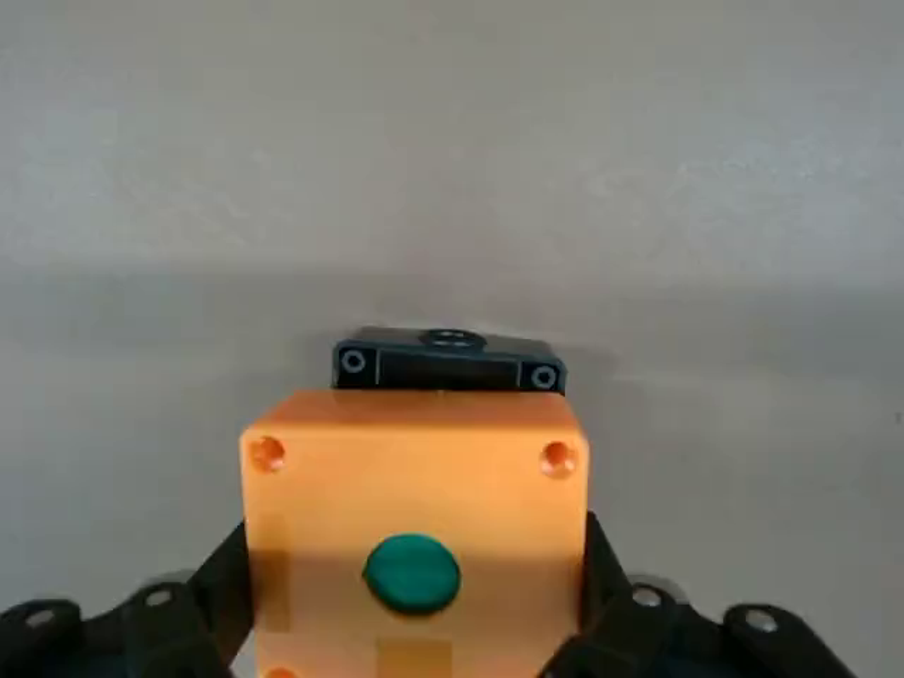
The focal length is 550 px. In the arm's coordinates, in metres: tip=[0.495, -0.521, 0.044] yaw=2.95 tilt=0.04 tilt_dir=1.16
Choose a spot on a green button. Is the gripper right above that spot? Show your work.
Green button: pixel (413, 571)
Where the gripper would land: (425, 524)
Offset right in the picture: about -0.001 m
Offset up in the picture: about 0.004 m
Picture right, in the arm's axes = (cos(yaw), sin(yaw)) = (cos(2.95), sin(2.95)) = (-0.982, 0.190)
Picture up, in the arm's axes = (-sin(yaw), cos(yaw)) = (-0.190, -0.982)
Move = offset right * picture right + offset up * picture up = -0.001 * (-0.982, 0.190) + 0.004 * (-0.190, -0.982) = (0.000, -0.004) m
Goal = tip + move = (0.495, -0.521) + (0.000, -0.004) = (0.495, -0.525) m
Distance to move = sqrt(0.000^2 + (-0.004)^2) = 0.004 m
Lined up (within 0.02 m)? 0.004 < 0.02, so yes
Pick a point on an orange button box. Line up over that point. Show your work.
Orange button box: pixel (413, 536)
Where the gripper would land: (425, 524)
Offset right in the picture: about -0.001 m
Offset up in the picture: about 0.013 m (measured in the arm's xy plane; from this camera angle, the point appears below the landing spot)
Picture right, in the arm's axes = (cos(yaw), sin(yaw)) = (cos(2.95), sin(2.95)) = (-0.982, 0.190)
Picture up, in the arm's axes = (-sin(yaw), cos(yaw)) = (-0.190, -0.982)
Move = offset right * picture right + offset up * picture up = -0.001 * (-0.982, 0.190) + 0.013 * (-0.190, -0.982) = (-0.001, -0.013) m
Goal = tip + move = (0.495, -0.521) + (-0.001, -0.013) = (0.494, -0.534) m
Distance to move = sqrt((-0.001)^2 + (-0.013)^2) = 0.013 m
Lined up to begin with (within 0.02 m)? 0.013 < 0.02, so yes
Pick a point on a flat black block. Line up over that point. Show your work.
Flat black block: pixel (448, 362)
Where the gripper would land: (425, 524)
Offset right in the picture: about 0.006 m
Offset up in the picture: about 0.044 m
Picture right, in the arm's axes = (cos(yaw), sin(yaw)) = (cos(2.95), sin(2.95)) = (-0.982, 0.190)
Picture up, in the arm's axes = (-sin(yaw), cos(yaw)) = (-0.190, -0.982)
Move = offset right * picture right + offset up * picture up = 0.006 * (-0.982, 0.190) + 0.044 * (-0.190, -0.982) = (-0.014, -0.042) m
Goal = tip + move = (0.495, -0.521) + (-0.014, -0.042) = (0.481, -0.563) m
Distance to move = sqrt((-0.014)^2 + (-0.042)^2) = 0.044 m
Lined up to begin with (within 0.02 m)? 0.044 >= 0.02, so no
